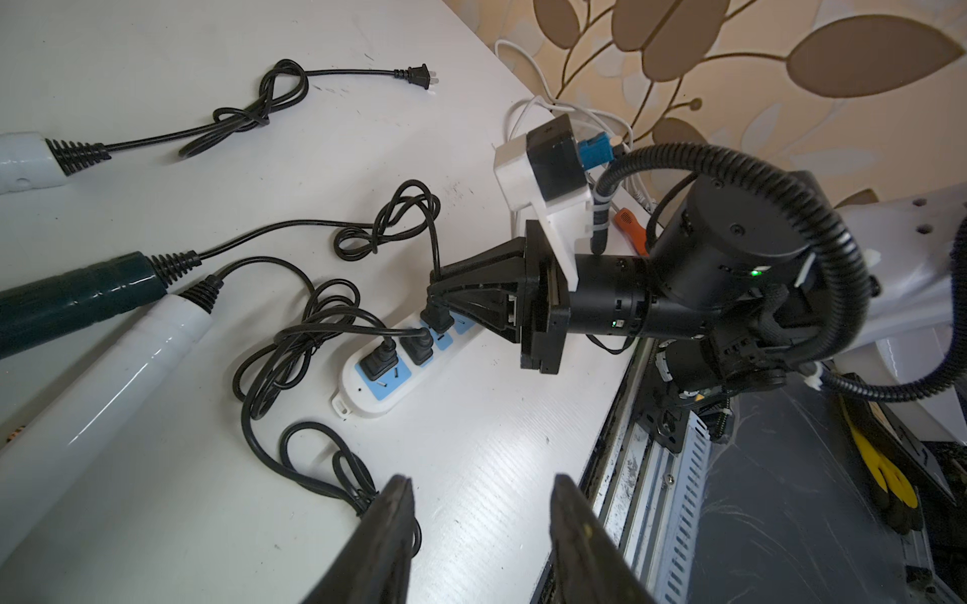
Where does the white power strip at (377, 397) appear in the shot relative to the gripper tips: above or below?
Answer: above
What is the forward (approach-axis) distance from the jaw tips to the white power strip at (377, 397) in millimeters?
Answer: 146
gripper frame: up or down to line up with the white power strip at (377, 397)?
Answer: down
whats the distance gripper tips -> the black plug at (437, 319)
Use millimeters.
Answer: 202
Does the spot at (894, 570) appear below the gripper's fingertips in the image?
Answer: yes
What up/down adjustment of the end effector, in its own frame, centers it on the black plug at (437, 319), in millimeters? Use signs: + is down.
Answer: 57
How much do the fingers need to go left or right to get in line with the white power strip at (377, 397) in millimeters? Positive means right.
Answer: -83
